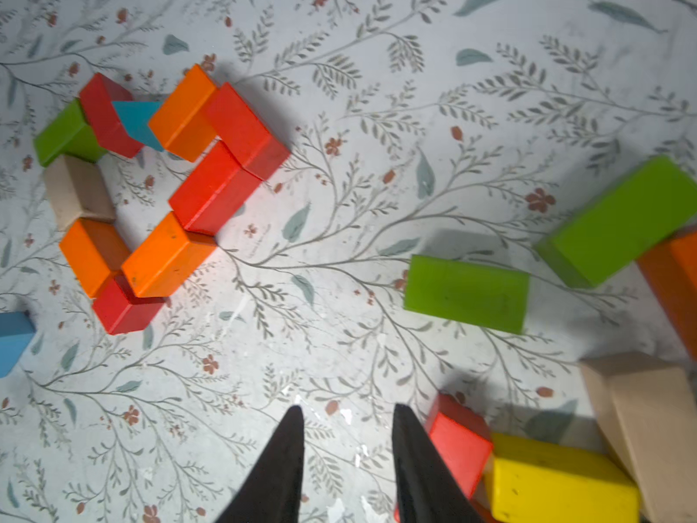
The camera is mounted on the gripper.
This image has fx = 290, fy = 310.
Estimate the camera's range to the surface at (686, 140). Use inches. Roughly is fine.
The camera is 6 inches from the surface at (686, 140).
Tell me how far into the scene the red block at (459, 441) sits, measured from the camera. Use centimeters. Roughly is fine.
Estimated at 15 centimeters.
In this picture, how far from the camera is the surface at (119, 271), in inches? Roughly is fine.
It's about 9 inches away.
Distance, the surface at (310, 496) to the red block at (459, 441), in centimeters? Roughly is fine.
Somewhere around 11 centimeters.
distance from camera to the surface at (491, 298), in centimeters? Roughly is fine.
15 centimeters from the camera.
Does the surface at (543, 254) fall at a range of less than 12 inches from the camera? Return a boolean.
true
